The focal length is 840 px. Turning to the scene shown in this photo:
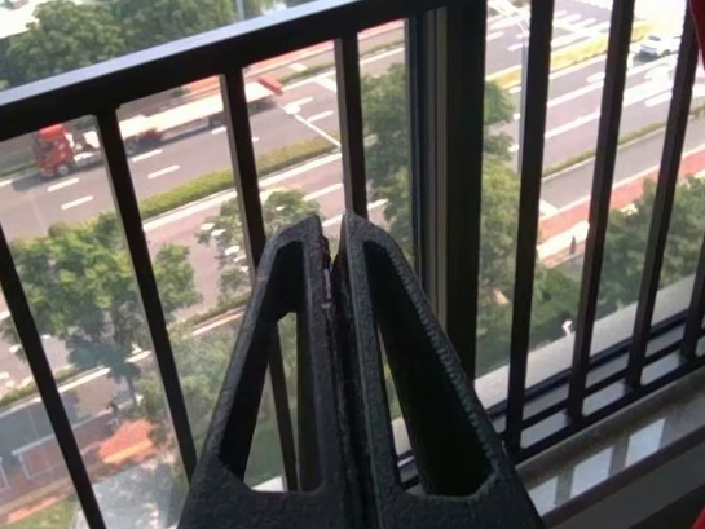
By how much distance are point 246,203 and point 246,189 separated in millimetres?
16

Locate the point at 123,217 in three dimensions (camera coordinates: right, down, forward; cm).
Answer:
(-22.8, -4.6, 81.0)

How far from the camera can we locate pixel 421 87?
3.198 ft

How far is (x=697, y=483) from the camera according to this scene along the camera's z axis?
61.91 inches

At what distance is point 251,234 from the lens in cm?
88.8

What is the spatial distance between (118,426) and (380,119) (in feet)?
1.485

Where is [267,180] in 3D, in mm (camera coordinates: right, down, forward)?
(-95, -90, 902)

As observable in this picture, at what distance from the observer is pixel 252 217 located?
891 millimetres

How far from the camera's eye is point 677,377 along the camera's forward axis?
148.7 centimetres

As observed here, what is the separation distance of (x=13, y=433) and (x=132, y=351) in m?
0.150

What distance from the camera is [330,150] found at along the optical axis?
932 mm

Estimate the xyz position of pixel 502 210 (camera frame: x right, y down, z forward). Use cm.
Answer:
(18.5, -6.9, 110.5)

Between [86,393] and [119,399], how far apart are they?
1.60 inches

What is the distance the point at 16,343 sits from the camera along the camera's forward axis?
808mm

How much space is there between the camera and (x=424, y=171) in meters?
1.025

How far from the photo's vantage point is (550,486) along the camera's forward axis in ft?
4.488

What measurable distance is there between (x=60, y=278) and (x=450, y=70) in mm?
473
